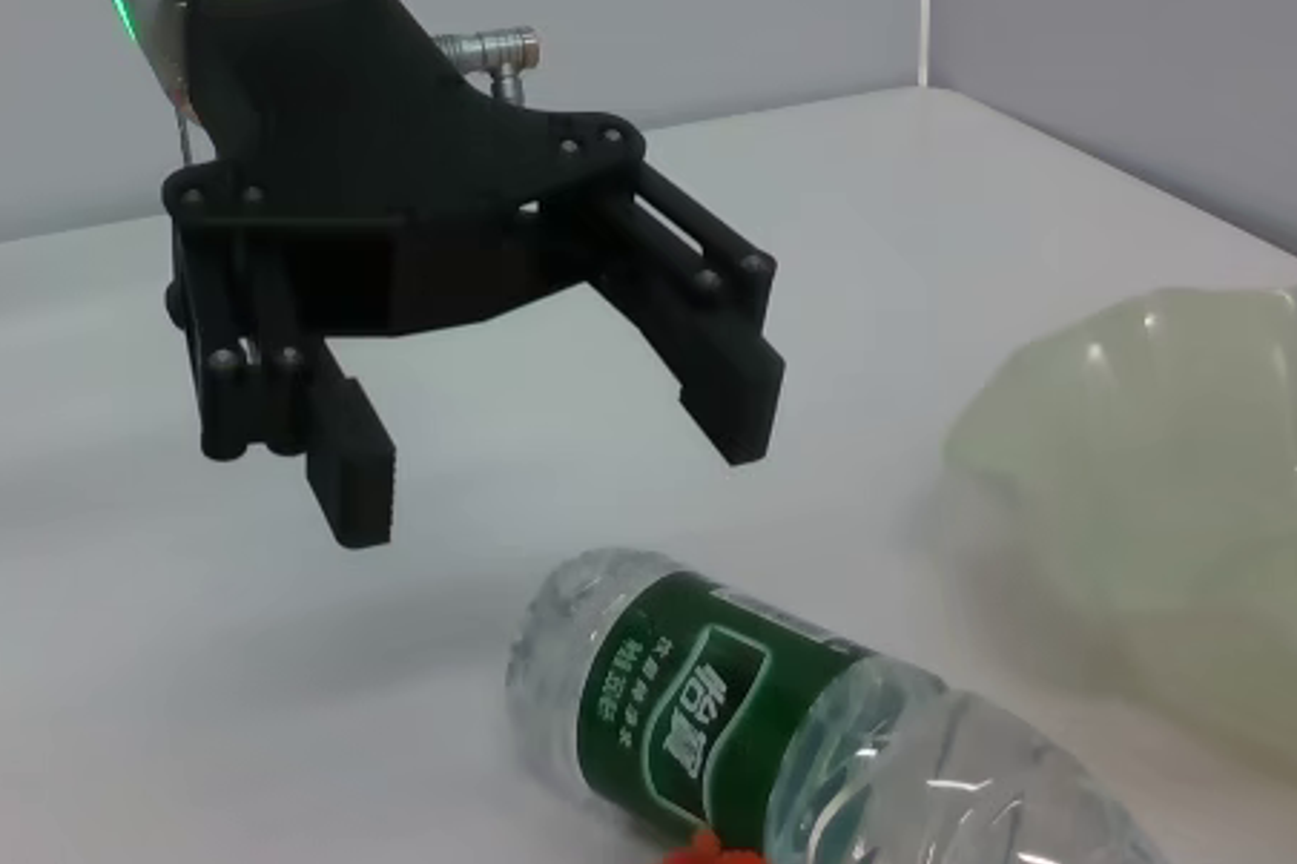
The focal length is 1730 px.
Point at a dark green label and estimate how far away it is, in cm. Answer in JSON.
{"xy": [704, 687], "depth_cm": 39.3}
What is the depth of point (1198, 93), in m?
0.752
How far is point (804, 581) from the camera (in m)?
0.524
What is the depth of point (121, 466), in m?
0.629
